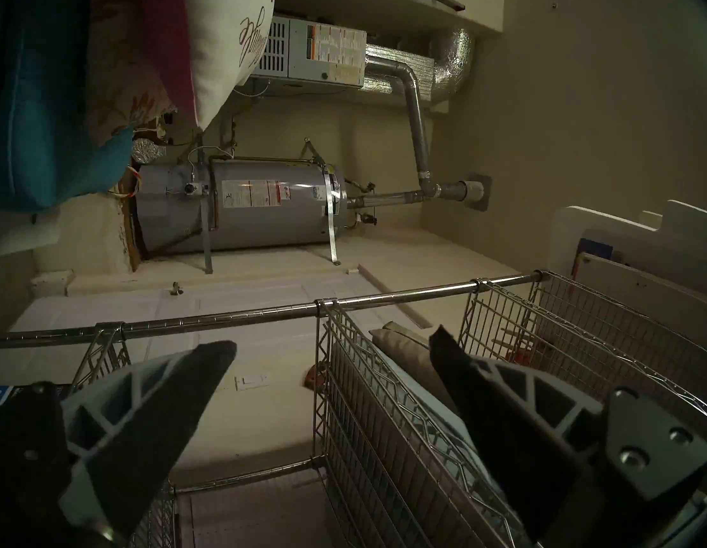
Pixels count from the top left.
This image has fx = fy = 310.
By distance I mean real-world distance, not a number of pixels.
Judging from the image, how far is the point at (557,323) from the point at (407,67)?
Roughly 2.09 m in a straight line.
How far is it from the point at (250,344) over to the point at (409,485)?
Approximately 1.02 m.
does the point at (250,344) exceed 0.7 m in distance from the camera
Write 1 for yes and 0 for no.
1
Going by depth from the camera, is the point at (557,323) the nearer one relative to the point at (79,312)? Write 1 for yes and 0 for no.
1
